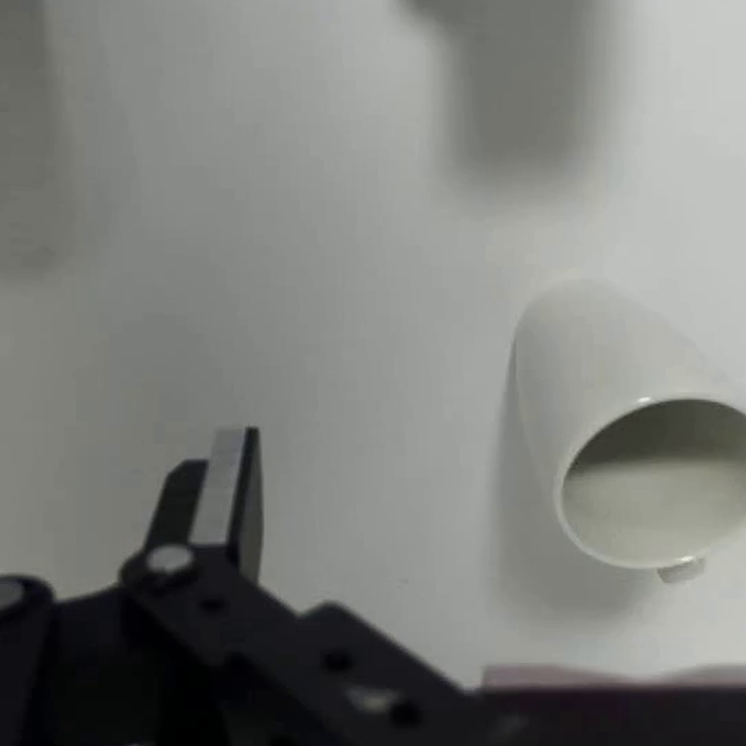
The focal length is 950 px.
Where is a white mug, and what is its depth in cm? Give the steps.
Pixel: (647, 436)
Endpoints: (520, 324), (726, 540)
Size in the image = √((726 - 520)² + (540 - 324)²) = 298 px
Real size ≈ 10.7 cm
Depth = focal length × real size / size in the image = 950 × 10.7 / 298 = 34.1 cm
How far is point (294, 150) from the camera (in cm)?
34.0
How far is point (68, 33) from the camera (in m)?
0.315
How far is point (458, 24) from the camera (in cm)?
32.2
